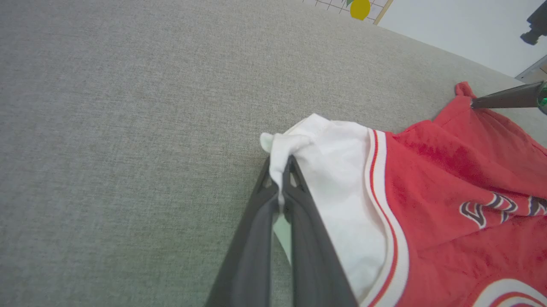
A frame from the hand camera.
A string stretched from the spot at [439, 79] to the white sleeve at pixel [337, 178] would measure 255mm.
The white sleeve at pixel [337, 178] appears at a camera distance of 146mm.
Relative to the camera, the spot at [218, 56] sits at a depth of 186mm.
In this image, the depth of the spot at [128, 296] is roughly 100mm.
